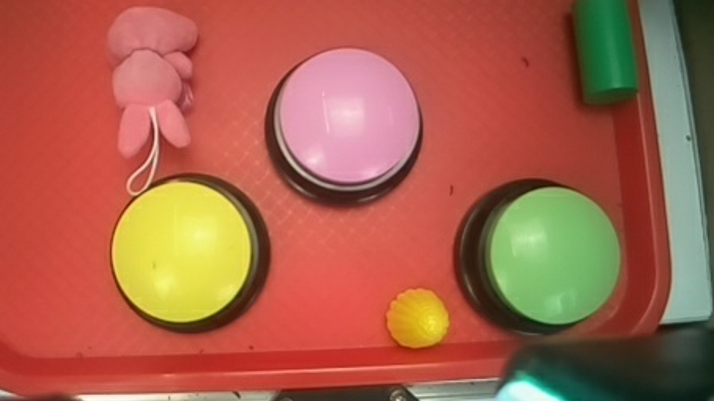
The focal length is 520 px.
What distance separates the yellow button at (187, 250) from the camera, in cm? 25.3
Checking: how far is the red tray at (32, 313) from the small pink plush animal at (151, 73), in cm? 14.7
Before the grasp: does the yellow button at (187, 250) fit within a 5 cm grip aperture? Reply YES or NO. NO
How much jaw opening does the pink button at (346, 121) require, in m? 0.076
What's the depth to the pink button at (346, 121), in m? 0.264
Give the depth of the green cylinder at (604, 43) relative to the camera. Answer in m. 0.277
